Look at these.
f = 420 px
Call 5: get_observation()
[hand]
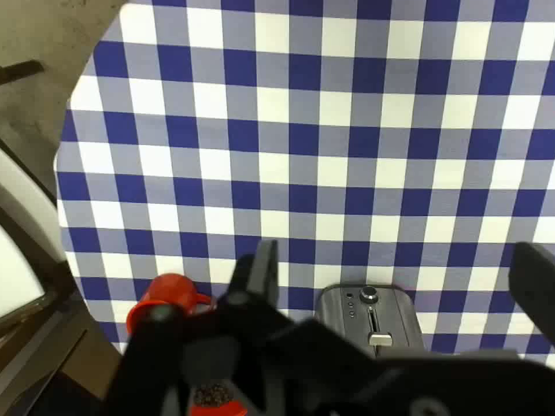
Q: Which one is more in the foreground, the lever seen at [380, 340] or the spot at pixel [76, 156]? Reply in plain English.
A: Measured from the camera, the closer of the lever seen at [380, 340] and the spot at pixel [76, 156] is the lever seen at [380, 340].
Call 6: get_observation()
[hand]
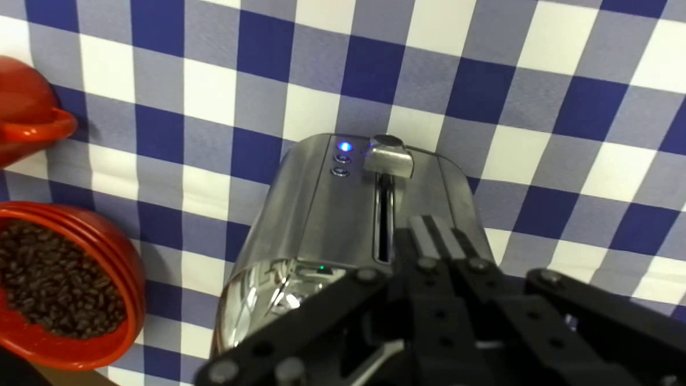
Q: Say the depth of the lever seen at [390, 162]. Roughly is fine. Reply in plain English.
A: Looking through the camera, the lever seen at [390, 162] is about 11 inches away.
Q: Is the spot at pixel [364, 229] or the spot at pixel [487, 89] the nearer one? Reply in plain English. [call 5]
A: The nearer to the camera, of the spot at pixel [364, 229] and the spot at pixel [487, 89], is the spot at pixel [487, 89].
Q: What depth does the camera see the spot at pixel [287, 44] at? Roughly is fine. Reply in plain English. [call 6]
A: The camera depth at the spot at pixel [287, 44] is 12 inches.
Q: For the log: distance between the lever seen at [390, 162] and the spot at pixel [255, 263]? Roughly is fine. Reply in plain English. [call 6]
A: The 3D distance between the lever seen at [390, 162] and the spot at pixel [255, 263] comes to 4 inches.
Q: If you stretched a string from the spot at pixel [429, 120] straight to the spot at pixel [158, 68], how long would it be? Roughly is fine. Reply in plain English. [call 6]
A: distance from the spot at pixel [429, 120] to the spot at pixel [158, 68] is roughly 8 inches
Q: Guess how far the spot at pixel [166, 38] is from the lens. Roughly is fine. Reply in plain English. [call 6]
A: From where the picture was taken, the spot at pixel [166, 38] is about 13 inches away.
